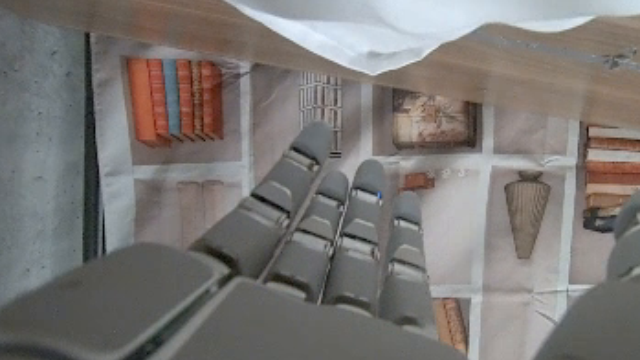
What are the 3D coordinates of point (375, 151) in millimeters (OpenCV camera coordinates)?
(88, -39, 623)

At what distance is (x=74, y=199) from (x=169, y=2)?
1.415ft

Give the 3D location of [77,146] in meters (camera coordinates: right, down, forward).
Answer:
(-0.367, -0.045, 0.743)

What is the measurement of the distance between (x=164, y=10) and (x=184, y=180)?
0.261 m

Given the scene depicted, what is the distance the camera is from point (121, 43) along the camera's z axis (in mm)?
650

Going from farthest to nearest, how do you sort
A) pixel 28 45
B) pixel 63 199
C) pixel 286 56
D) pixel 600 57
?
pixel 63 199, pixel 28 45, pixel 286 56, pixel 600 57

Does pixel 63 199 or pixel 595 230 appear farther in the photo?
pixel 63 199

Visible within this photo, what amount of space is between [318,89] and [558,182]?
0.401 m

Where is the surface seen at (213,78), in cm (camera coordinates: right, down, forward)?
(-14.5, -13.3, 64.9)

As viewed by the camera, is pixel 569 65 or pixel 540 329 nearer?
pixel 569 65

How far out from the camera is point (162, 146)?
0.663 meters

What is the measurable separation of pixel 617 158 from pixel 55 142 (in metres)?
0.857

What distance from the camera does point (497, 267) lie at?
0.613 metres

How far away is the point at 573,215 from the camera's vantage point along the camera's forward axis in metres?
0.598

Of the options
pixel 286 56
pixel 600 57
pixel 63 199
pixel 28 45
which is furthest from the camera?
pixel 63 199

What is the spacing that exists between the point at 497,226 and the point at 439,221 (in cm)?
9.8

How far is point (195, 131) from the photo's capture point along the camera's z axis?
2.148 feet

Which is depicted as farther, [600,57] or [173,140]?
[173,140]

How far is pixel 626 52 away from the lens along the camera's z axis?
1.041ft

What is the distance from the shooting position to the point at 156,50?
2.136 feet

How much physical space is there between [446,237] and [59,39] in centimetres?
61.6

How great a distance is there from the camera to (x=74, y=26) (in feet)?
1.993

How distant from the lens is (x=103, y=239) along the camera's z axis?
0.671 meters
